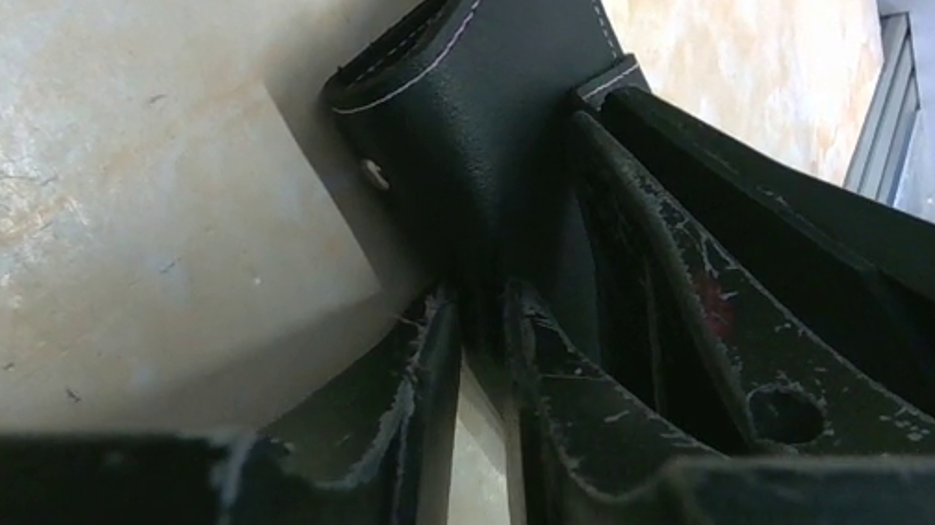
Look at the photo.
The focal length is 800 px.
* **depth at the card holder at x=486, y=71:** 5.4 in
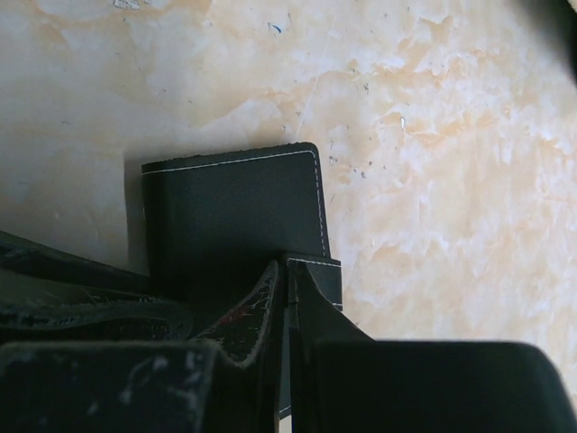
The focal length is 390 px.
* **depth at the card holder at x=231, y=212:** 5.5 in
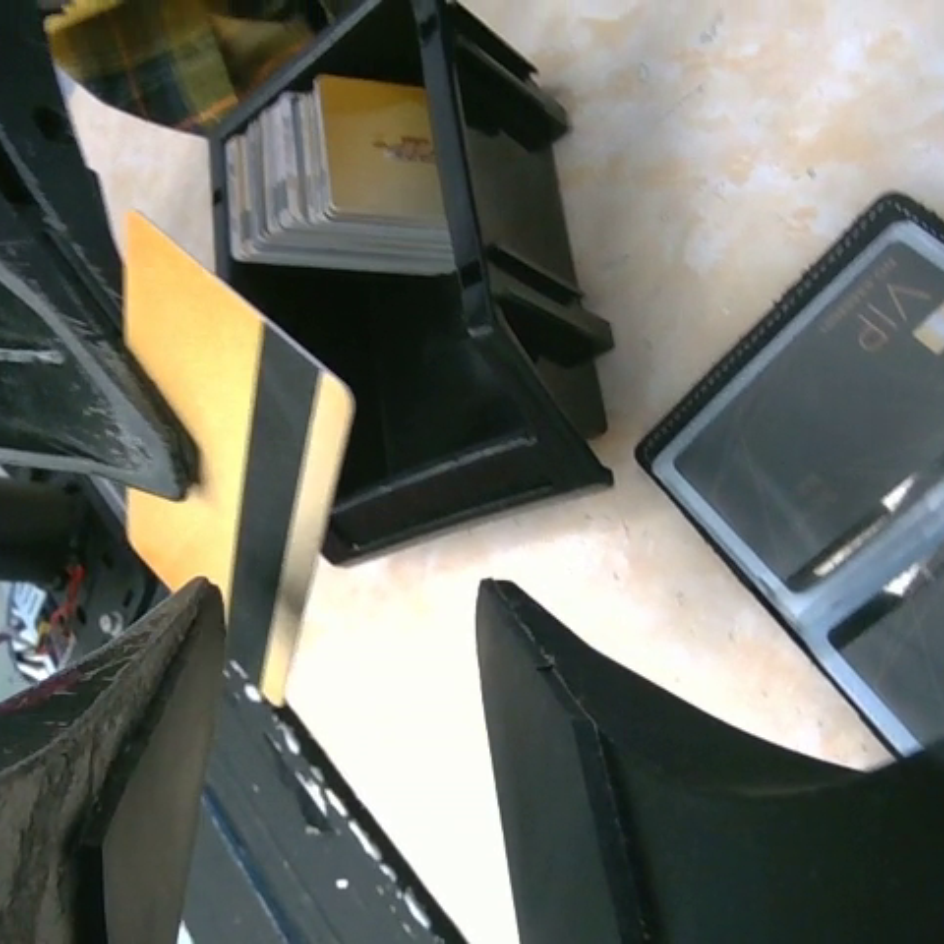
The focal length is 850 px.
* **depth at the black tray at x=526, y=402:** 9.7 in
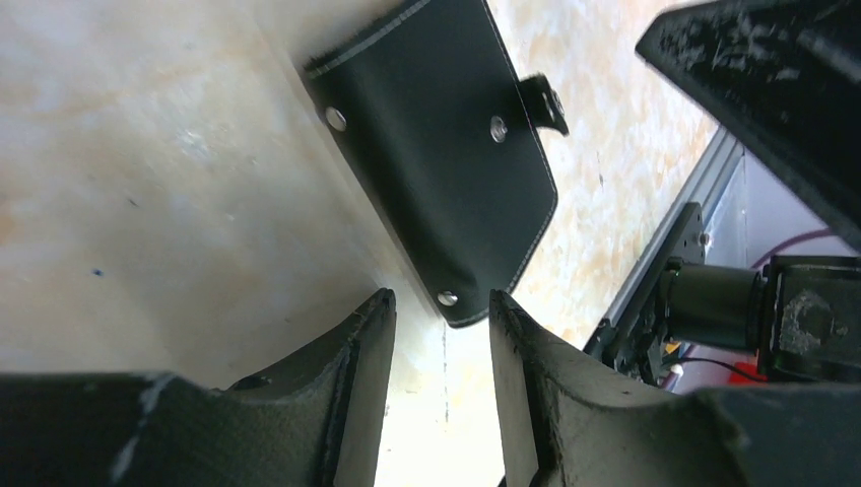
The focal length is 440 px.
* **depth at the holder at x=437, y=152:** 5.6 in
